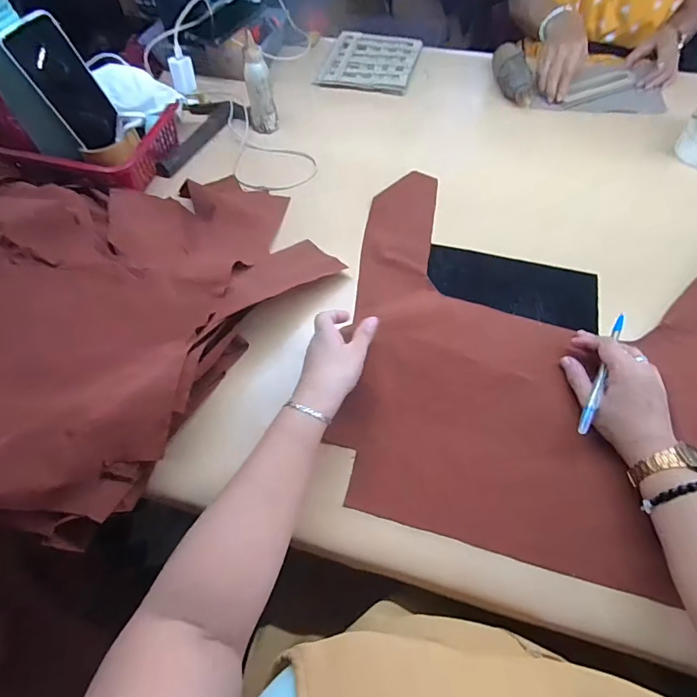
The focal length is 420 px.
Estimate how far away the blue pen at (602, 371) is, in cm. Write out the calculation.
Opposite edges: (624, 316), (581, 434)
Real span parallel to the image plane ~ 13.5 cm
Span in the image = sqrt((624 - 581)**2 + (434 - 316)**2) = 126 px
Distance from the camera = focal length * real span / span in the image = 420 * 13.5 / 126 = 45.0 cm
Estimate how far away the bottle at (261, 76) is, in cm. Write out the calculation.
Opposite edges: (247, 30), (267, 134)
Real span parallel to the image plane ~ 17.4 cm
Span in the image = sqrt((267 - 247)**2 + (134 - 30)**2) = 106 px
Distance from the camera = focal length * real span / span in the image = 420 * 17.4 / 106 = 68.9 cm
